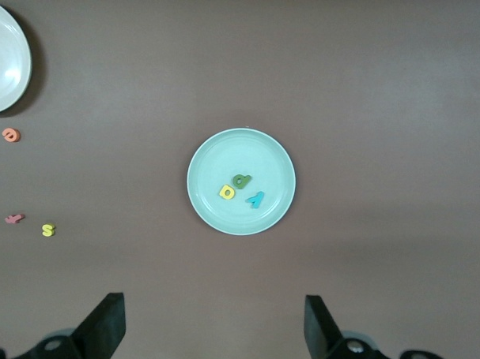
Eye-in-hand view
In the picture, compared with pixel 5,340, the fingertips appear higher.
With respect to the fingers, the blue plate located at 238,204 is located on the right.
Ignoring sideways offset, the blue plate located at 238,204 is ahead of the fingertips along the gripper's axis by 424 millimetres.
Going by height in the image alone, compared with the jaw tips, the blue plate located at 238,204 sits higher.
